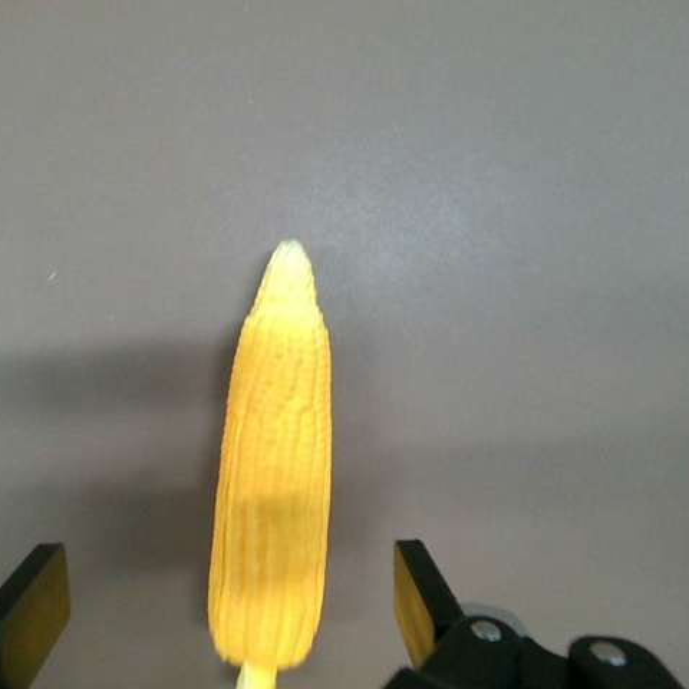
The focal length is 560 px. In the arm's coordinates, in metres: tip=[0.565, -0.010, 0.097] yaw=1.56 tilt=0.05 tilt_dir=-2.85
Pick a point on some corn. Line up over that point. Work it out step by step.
Corn: pixel (274, 488)
Spot straight below the gripper: (242, 488)
Offset right in the picture ≈ 0.013 m
Offset up in the picture ≈ 0.000 m
Picture right, in the arm's axes = (cos(yaw), sin(yaw)) = (cos(1.56), sin(1.56)) = (0.011, 1.000)
Picture up, in the arm's axes = (-sin(yaw), cos(yaw)) = (-1.000, 0.011)
Move = offset right · picture right + offset up · picture up = 0.013 · (0.011, 1.000) + 0.000 · (-1.000, 0.011) = (0.000, 0.013) m
New position = tip + move = (0.565, -0.010) + (0.000, 0.013) = (0.565, 0.003) m
Distance to move = √(0.000² + 0.013²) = 0.013 m
Already lined up (within 0.02 m)? 0.013 < 0.02, so yes
